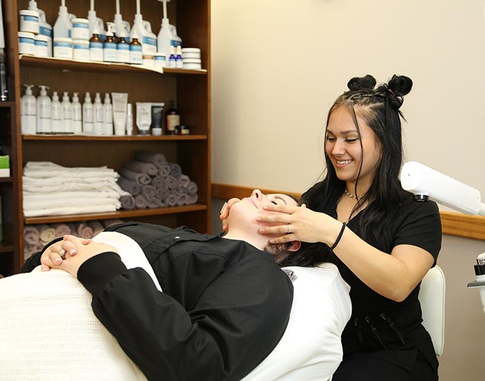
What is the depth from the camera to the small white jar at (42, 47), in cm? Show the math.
Edges: (41, 34), (41, 57)
True size parallel to the image plane ≈ 11.2 cm
Apparent size = 57 - 34 = 23 px
Focal length ≈ 530 px
Distance from the camera = focal length · true size / apparent size = 530 · 11.2 / 23 = 258.1 cm
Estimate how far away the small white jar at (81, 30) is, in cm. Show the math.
Edges: (80, 18), (80, 39)
True size parallel to the image plane ≈ 11.0 cm
Apparent size = 39 - 18 = 21 px
Distance from the camera = focal length · true size / apparent size = 530 · 11.0 / 21 = 277.6 cm
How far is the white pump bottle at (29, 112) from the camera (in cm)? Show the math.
Edges: (28, 85), (28, 134)
True size parallel to the image plane ≈ 25.1 cm
Apparent size = 134 - 85 = 49 px
Distance from the camera = focal length · true size / apparent size = 530 · 25.1 / 49 = 271.5 cm
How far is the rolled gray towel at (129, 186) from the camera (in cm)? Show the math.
Edges: (118, 179), (141, 192)
True size parallel to the image plane ≈ 14.8 cm
Apparent size = √((141 - 118)² + (192 - 179)²) = 26 px
Distance from the camera = focal length · true size / apparent size = 530 · 14.8 / 26 = 301.7 cm
